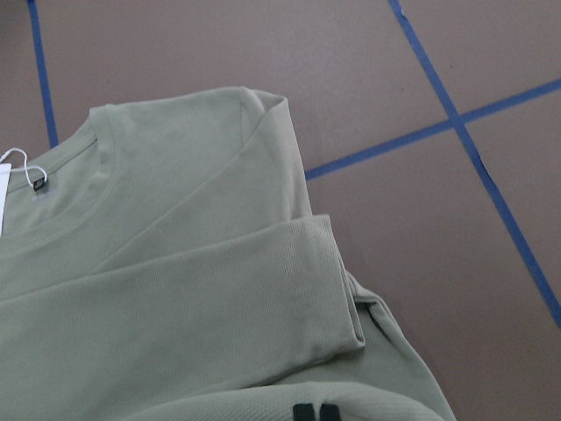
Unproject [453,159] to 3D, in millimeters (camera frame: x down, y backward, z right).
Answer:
(-47, -381, 162)

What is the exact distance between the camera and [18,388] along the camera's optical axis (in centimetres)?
36.3

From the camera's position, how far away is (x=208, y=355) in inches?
13.87

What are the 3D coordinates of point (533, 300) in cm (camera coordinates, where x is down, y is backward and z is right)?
(7.6, -33.7, 21.0)

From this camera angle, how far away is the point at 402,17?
434 millimetres

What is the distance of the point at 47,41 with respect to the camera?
0.485 metres

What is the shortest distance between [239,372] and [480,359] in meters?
0.199

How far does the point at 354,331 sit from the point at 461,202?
15.2 cm

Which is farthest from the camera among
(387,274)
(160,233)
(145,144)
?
(145,144)

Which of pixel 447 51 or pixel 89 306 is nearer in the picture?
pixel 89 306

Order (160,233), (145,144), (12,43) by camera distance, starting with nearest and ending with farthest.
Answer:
(160,233), (145,144), (12,43)

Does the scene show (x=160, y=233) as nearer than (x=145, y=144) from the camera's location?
Yes

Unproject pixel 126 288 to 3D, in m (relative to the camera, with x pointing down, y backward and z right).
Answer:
(0.073, -0.376, -0.144)

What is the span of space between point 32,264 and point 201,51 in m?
0.284

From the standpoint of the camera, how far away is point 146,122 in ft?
1.425

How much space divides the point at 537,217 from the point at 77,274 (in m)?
0.427

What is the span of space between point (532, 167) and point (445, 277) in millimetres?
131

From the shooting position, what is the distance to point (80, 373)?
1.182 ft

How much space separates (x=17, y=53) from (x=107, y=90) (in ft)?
0.459

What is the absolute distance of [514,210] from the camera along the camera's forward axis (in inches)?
14.20

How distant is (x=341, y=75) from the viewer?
1.386ft

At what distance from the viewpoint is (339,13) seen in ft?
1.463

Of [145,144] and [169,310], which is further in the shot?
[145,144]
